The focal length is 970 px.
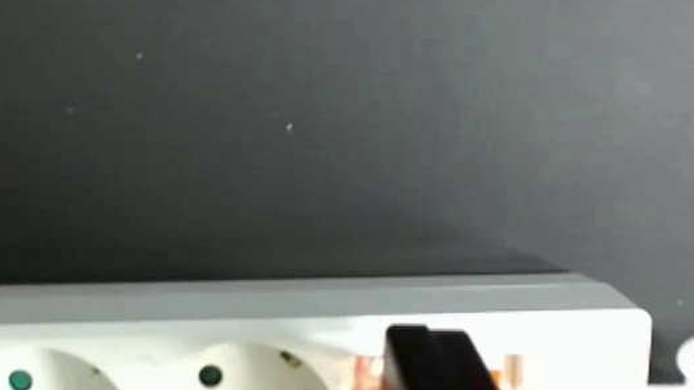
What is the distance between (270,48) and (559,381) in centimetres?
9.9

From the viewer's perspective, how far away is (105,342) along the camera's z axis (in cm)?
19.7

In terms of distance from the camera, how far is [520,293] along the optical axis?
0.713ft

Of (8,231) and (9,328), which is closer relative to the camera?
(9,328)

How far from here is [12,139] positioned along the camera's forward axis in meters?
0.225

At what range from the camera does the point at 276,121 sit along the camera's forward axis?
9.14 inches

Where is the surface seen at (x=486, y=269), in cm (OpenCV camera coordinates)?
(3.4, 1.9, 24.3)

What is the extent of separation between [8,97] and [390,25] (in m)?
0.090

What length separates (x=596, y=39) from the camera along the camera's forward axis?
23.9cm

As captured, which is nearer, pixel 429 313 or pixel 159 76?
pixel 429 313

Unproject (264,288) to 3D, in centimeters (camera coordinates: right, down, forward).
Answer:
(-1.9, 2.2, 22.5)

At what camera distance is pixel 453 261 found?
0.242 metres

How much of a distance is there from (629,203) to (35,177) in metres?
0.144

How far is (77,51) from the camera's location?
0.224m

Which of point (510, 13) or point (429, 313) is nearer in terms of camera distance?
point (429, 313)

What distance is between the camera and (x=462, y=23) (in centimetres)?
23.5

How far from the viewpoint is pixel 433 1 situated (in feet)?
0.766

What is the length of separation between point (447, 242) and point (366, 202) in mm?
22

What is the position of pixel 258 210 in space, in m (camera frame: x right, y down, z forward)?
(-0.022, 0.004, 0.234)

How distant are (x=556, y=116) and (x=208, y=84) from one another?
0.272 ft

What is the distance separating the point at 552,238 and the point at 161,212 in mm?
96
